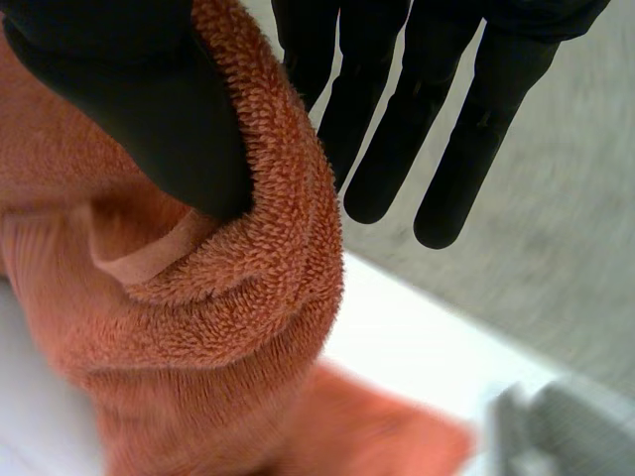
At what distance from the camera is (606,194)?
553 millimetres

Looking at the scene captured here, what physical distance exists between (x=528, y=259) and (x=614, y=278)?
12.2 centimetres

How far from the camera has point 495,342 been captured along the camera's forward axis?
1.800ft

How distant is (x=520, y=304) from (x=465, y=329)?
0.151m

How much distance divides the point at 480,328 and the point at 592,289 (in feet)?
0.636

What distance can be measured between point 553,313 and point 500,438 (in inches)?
14.18

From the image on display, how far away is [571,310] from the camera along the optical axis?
0.612 metres

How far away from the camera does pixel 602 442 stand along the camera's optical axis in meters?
0.323

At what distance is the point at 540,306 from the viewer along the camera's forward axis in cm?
62.2

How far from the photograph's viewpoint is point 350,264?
578 millimetres

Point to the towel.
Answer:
[198, 327]

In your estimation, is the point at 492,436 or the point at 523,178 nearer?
the point at 492,436

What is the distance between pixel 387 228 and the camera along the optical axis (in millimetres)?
665

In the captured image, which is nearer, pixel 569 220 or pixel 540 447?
pixel 540 447

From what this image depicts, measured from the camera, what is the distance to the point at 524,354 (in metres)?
0.558

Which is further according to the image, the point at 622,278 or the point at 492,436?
the point at 622,278

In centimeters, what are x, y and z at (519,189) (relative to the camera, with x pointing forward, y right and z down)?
(58.7, 31.0, -6.8)

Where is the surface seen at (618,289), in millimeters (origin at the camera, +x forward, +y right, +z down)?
(585, 460, 82)
